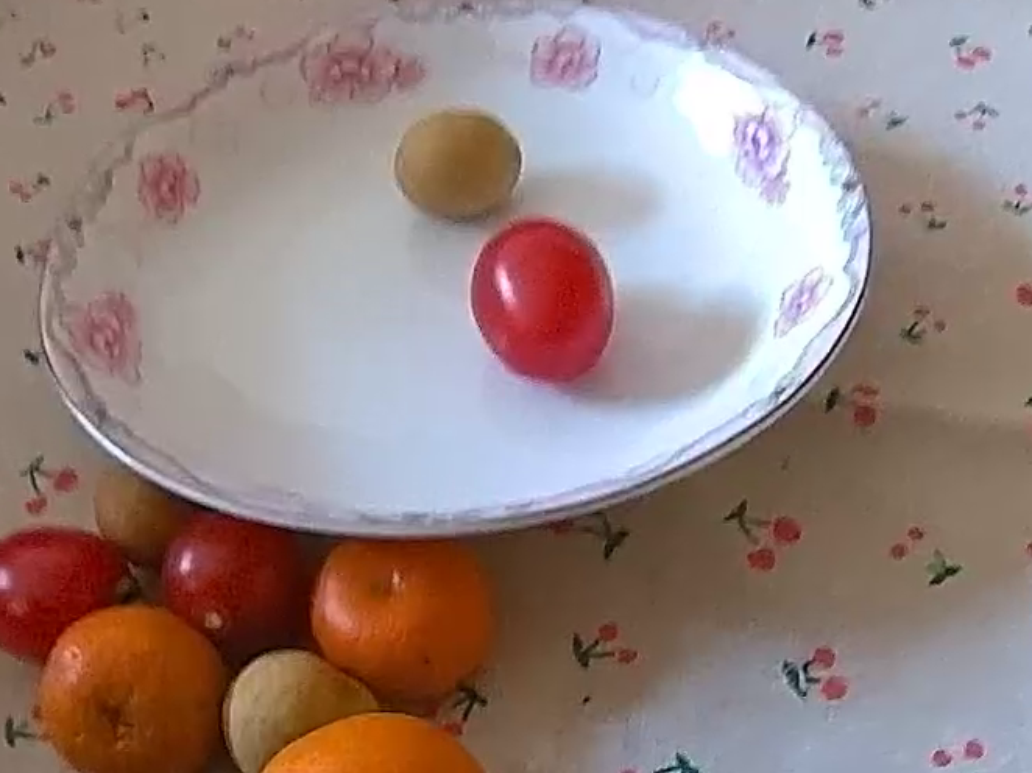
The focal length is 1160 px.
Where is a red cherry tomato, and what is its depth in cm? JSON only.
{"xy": [541, 292], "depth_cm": 23.0}
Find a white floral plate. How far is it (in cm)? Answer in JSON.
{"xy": [256, 320], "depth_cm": 27.3}
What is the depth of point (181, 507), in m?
0.230
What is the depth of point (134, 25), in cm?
38.4
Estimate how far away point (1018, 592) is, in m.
0.205
